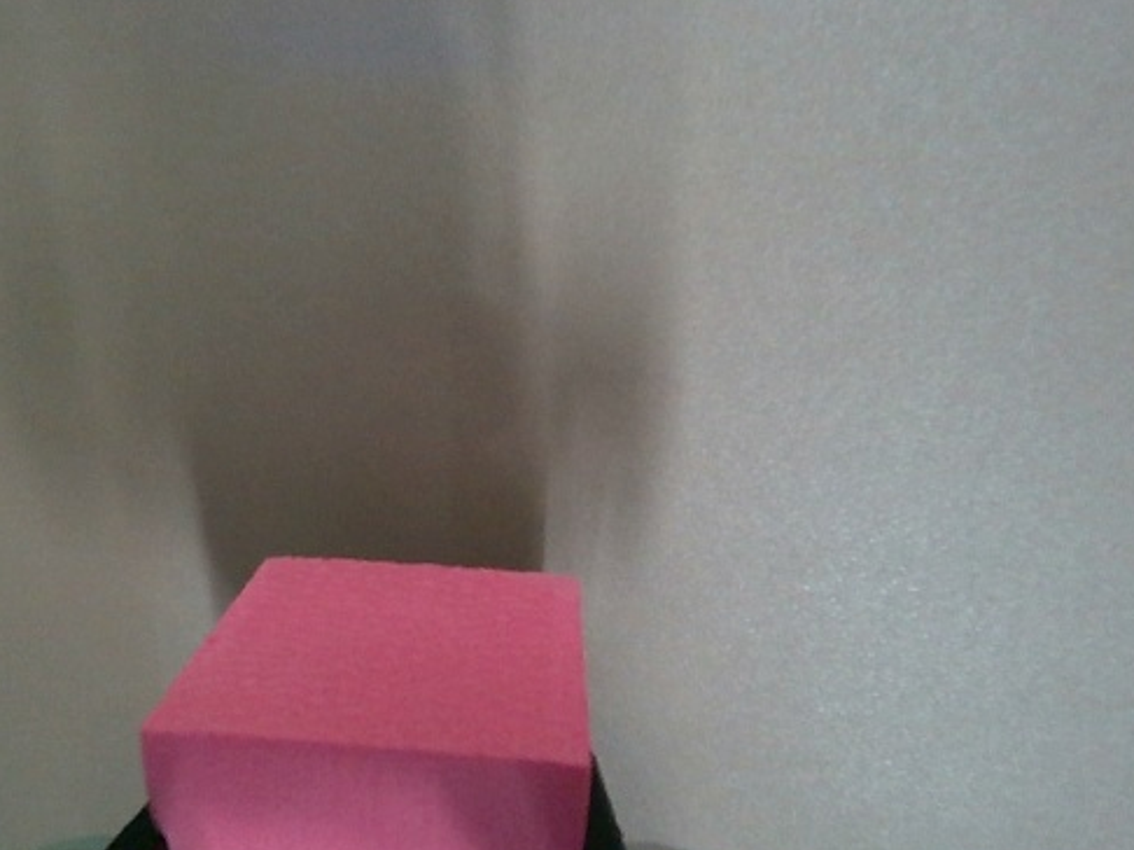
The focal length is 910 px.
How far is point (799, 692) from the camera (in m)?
0.191
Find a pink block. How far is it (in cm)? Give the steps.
Position in the image: (372, 748)
Edge pixels: (150, 793), (589, 793)
Span in pixels = 589 − 150 = 439 px
Physical span ≈ 5.8 cm
Distance = focal length × physical span / span in pixels = 910 × 5.8 / 439 = 12.0 cm
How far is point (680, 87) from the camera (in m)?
0.162
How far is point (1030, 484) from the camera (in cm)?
17.0
